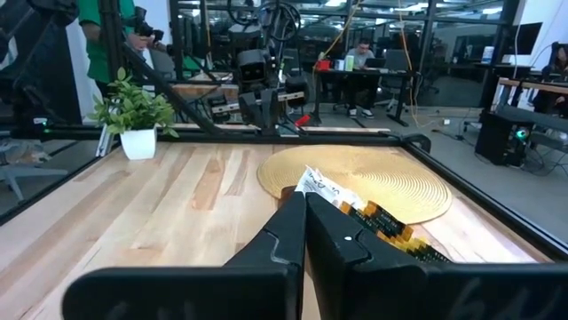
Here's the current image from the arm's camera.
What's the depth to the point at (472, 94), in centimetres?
It's 402.8 centimetres away.

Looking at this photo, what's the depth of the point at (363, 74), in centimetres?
That's 357.7 centimetres.

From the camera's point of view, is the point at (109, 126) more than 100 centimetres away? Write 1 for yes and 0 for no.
0

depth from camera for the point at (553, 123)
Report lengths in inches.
The depth is 104.8 inches.

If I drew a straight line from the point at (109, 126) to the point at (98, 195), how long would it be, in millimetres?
I'd say 138 millimetres.

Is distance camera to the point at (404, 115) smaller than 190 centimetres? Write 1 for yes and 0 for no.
0

